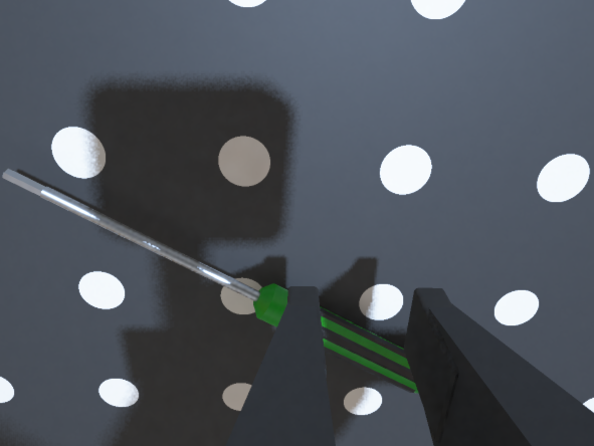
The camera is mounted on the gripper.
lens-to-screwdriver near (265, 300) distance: 120 millimeters
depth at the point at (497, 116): 109 millimeters
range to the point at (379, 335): 139 millimeters
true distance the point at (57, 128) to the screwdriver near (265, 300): 73 millimeters
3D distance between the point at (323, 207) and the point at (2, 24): 91 millimeters
